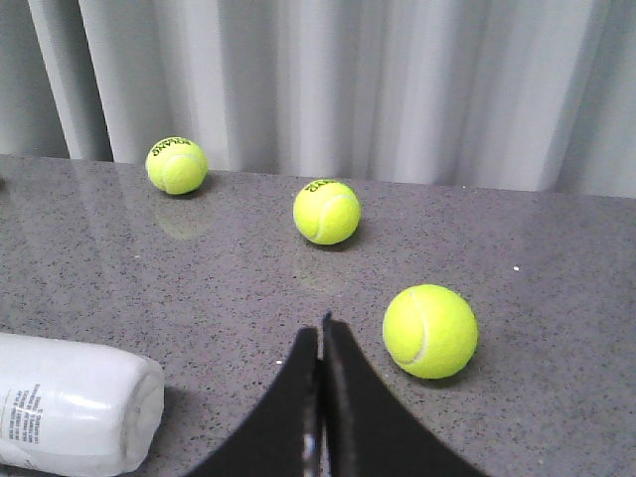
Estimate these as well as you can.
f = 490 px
Which is the closer of the two, the spot at pixel (551, 425) or the spot at pixel (545, 347)? -> The spot at pixel (551, 425)
Which is the closer of the two, the spot at pixel (456, 327) or the spot at pixel (60, 52)? -> The spot at pixel (456, 327)
Which is the closer of the two, the spot at pixel (453, 393) or the spot at pixel (619, 170)? -> The spot at pixel (453, 393)
